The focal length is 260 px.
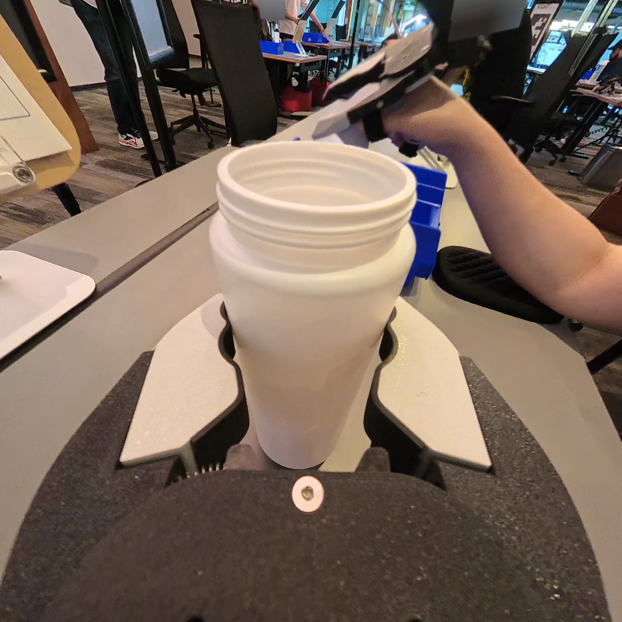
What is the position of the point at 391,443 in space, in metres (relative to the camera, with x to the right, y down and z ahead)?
(0.021, 0.035, 0.069)

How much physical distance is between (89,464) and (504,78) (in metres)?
2.346

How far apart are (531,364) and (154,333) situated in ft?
1.448

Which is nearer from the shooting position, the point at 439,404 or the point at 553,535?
the point at 553,535

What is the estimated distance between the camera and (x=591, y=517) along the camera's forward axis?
0.212 m

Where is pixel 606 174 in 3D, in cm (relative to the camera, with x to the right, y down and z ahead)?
(331.7, -153.2, 292.8)

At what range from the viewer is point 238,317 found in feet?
0.302

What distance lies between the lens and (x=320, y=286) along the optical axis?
0.236ft

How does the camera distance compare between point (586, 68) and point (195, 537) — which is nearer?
point (195, 537)

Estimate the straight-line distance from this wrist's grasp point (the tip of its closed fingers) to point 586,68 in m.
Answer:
2.225

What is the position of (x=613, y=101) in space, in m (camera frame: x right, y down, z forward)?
(3.260, -2.258, 2.813)

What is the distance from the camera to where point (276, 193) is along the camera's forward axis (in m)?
0.098

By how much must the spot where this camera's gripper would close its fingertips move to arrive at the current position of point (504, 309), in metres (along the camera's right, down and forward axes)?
(0.274, 0.006, 0.225)

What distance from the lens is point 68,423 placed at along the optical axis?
21.7cm

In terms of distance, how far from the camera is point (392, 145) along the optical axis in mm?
903

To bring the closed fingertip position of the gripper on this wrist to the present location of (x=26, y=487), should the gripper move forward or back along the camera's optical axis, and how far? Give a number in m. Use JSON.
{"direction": "forward", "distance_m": 0.043}

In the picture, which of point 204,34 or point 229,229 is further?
point 204,34

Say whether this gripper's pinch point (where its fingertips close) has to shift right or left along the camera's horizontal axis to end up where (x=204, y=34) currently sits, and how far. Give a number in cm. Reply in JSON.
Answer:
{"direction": "left", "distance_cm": 37.3}

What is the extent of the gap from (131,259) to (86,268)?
0.052 metres

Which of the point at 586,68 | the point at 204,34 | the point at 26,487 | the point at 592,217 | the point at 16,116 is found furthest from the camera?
the point at 592,217

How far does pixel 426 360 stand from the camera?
0.285 feet

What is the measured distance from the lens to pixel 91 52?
3517mm

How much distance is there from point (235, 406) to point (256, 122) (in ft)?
4.914

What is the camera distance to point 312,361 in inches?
3.75

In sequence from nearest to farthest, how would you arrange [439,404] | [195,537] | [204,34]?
[195,537]
[439,404]
[204,34]

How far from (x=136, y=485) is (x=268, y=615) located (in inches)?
1.37

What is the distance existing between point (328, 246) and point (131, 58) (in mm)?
3121
